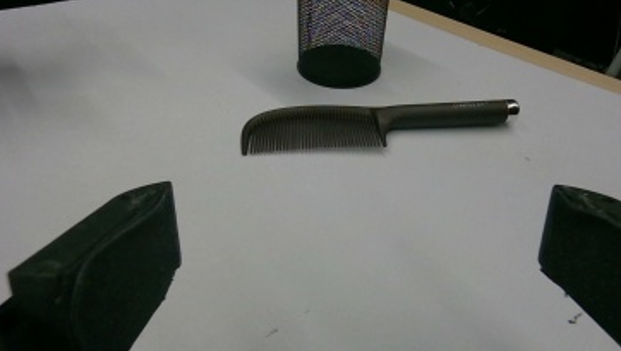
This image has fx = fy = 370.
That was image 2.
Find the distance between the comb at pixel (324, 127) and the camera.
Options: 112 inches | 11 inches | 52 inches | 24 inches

11 inches

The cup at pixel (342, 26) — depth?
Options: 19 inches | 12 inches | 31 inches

12 inches

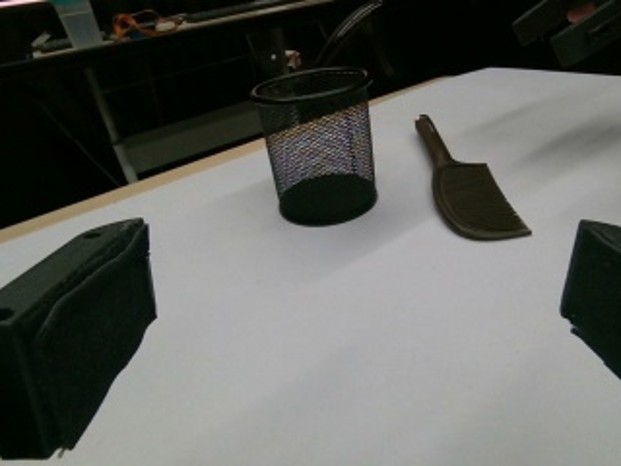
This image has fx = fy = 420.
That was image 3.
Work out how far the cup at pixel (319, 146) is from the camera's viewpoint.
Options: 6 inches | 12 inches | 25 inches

12 inches

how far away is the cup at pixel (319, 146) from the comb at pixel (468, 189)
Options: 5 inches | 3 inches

5 inches

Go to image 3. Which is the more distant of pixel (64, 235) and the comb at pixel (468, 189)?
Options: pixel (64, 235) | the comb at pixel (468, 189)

pixel (64, 235)

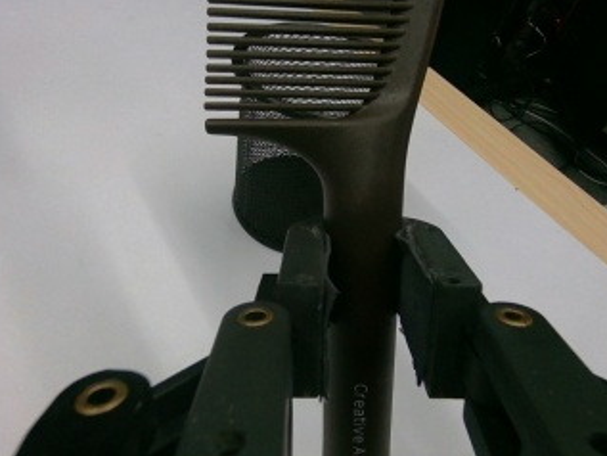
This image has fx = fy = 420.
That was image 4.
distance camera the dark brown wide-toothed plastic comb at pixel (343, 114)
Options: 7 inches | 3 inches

3 inches

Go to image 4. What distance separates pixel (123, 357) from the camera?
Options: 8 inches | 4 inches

8 inches

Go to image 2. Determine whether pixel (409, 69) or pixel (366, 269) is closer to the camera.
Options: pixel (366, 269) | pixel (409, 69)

pixel (366, 269)

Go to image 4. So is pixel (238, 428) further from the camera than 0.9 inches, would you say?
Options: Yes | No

Yes

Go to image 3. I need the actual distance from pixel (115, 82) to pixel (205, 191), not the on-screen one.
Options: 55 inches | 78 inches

55 inches

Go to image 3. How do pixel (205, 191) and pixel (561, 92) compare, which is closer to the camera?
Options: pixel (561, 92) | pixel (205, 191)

pixel (205, 191)

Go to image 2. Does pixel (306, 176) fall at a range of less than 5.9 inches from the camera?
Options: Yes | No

No

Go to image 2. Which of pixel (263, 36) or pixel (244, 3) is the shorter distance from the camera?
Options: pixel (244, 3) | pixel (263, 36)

pixel (263, 36)

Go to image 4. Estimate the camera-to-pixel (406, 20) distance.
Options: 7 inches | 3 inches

3 inches

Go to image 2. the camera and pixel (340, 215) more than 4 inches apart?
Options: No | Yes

Yes

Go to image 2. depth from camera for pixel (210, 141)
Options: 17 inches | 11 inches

11 inches

